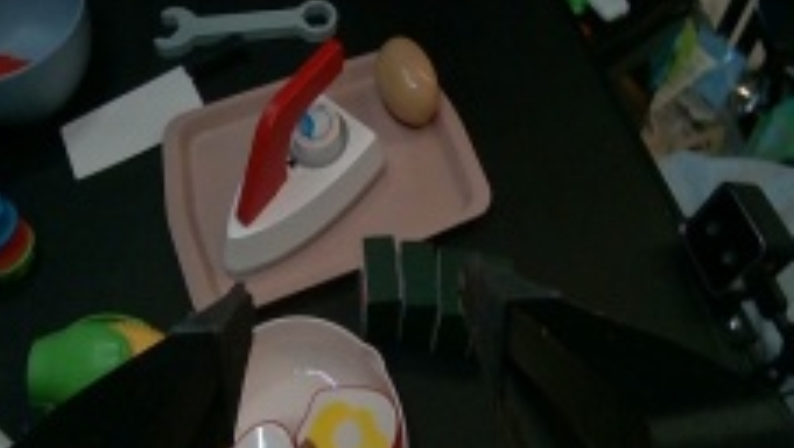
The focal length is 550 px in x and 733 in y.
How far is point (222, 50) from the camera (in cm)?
46.5
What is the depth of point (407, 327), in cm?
32.5
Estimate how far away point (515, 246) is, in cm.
37.9
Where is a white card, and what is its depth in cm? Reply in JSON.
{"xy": [138, 120], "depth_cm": 42.9}
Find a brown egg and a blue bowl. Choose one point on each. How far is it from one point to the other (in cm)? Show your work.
Brown egg: at (407, 85), depth ≈ 41.1 cm
Blue bowl: at (1, 29), depth ≈ 45.0 cm
Gap in the image plane ≈ 33.4 cm
Depth gap = 45.0 - 41.1 = 3.9 cm
Total distance = sqrt(gap in the image plane^2 + depth gap^2) = sqrt(33.4^2 + 3.9^2) = 33.6 cm
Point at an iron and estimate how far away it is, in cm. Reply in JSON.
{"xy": [295, 148], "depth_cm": 37.4}
